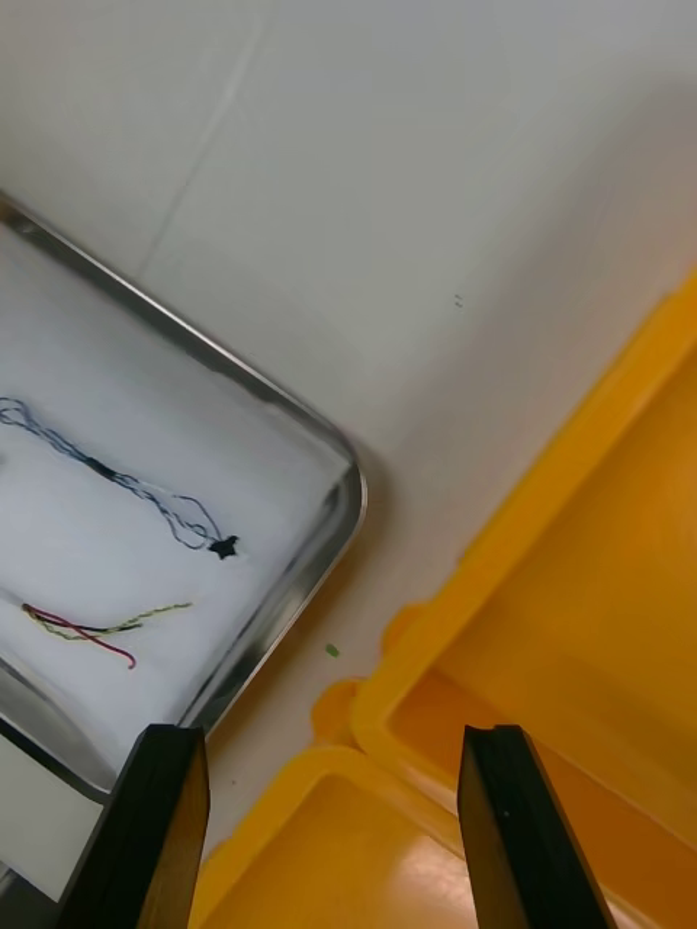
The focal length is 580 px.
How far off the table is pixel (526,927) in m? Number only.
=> 0.219
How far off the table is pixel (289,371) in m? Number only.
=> 0.000
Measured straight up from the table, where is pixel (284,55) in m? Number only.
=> 0.000
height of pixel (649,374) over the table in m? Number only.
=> 0.068
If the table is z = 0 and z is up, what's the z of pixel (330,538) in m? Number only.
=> 0.029
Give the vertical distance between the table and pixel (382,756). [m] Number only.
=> 0.066
